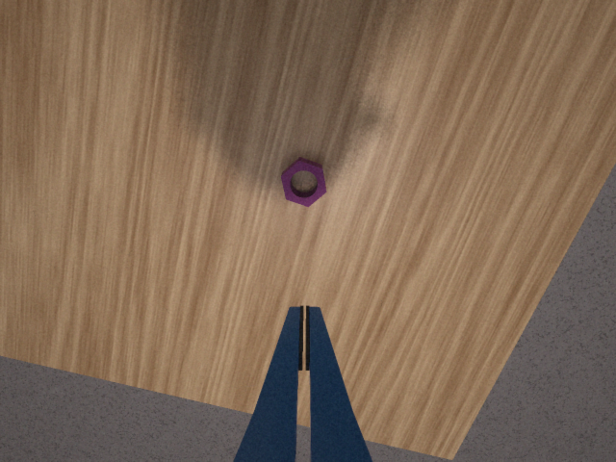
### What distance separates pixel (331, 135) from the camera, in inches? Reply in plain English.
The estimated depth of pixel (331, 135) from the camera is 9.8in.

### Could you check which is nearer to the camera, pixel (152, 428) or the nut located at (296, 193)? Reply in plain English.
Between pixel (152, 428) and the nut located at (296, 193), the one more in the foreground is the nut located at (296, 193).

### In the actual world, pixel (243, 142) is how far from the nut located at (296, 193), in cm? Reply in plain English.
As the crow flies, pixel (243, 142) to the nut located at (296, 193) is 4.6cm.

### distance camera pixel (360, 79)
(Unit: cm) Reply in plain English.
In this image, the depth of pixel (360, 79) is roughly 23.9cm.

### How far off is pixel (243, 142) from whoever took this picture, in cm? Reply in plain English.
Pixel (243, 142) lies at roughly 25.3cm from the camera.

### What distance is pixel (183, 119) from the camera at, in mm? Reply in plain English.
The distance between the lens and pixel (183, 119) is 249mm.

